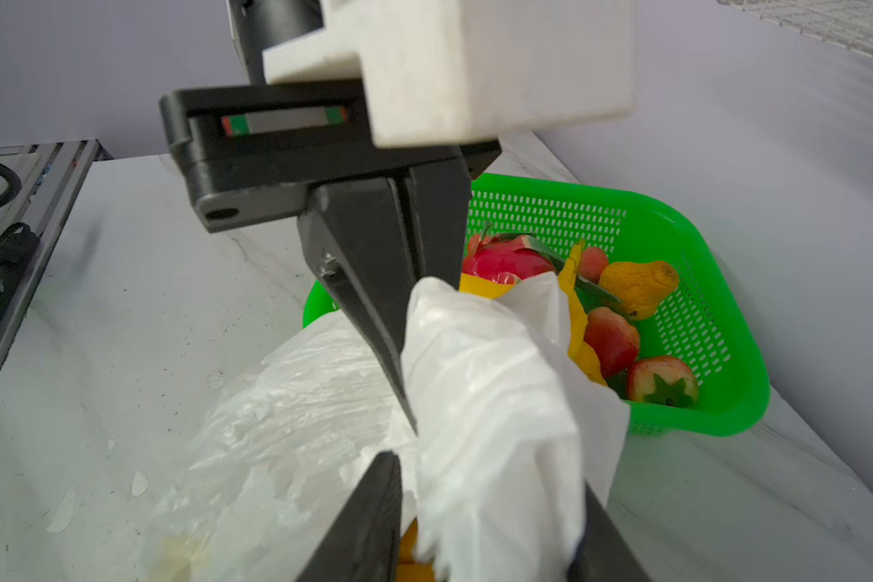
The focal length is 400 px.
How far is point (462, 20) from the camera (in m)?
0.047
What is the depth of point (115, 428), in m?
0.333
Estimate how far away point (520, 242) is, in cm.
39.6
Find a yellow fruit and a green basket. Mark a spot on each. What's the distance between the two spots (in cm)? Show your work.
Yellow fruit: pixel (639, 283), depth ≈ 41.6 cm
Green basket: pixel (698, 327), depth ≈ 37.9 cm
Difference in the image plane ≈ 5.4 cm
Depth difference = 41.6 - 37.9 = 3.7 cm
Total distance = √(difference in the image plane² + depth difference²) = √(5.4² + 3.7²) = 6.5 cm
